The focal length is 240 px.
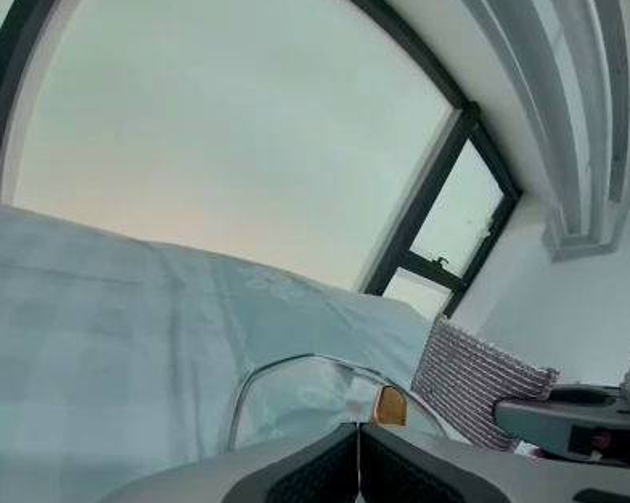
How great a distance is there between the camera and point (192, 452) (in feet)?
0.524

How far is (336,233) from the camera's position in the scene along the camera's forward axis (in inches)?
44.71

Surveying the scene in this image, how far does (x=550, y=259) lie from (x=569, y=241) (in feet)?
0.919

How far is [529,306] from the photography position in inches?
68.84

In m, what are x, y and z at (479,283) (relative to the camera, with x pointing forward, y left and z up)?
(1.560, -1.232, -0.203)

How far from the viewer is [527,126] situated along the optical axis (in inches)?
35.27

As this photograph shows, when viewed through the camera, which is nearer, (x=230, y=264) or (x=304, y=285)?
(x=230, y=264)

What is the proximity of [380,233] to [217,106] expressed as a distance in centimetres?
89.0

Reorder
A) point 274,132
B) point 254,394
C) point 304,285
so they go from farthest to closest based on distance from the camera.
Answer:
point 274,132
point 304,285
point 254,394

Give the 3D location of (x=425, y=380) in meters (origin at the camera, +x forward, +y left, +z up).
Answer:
(0.199, -0.106, -0.125)

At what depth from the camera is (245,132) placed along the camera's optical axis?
0.847 meters

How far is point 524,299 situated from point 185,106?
2.782 metres

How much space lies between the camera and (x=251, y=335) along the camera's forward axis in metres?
0.364

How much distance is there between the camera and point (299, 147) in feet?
3.071

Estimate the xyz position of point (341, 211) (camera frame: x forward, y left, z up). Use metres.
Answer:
(1.103, -0.116, 0.182)

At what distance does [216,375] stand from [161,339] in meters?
0.088

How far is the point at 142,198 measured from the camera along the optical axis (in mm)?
787

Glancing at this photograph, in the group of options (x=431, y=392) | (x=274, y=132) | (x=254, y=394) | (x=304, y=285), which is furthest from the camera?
(x=274, y=132)

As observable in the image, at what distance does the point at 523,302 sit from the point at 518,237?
2.896ft

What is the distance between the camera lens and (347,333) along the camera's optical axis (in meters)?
0.497

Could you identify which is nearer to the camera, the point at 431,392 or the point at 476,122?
the point at 431,392

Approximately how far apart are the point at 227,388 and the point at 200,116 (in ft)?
2.787

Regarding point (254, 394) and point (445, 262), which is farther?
point (445, 262)
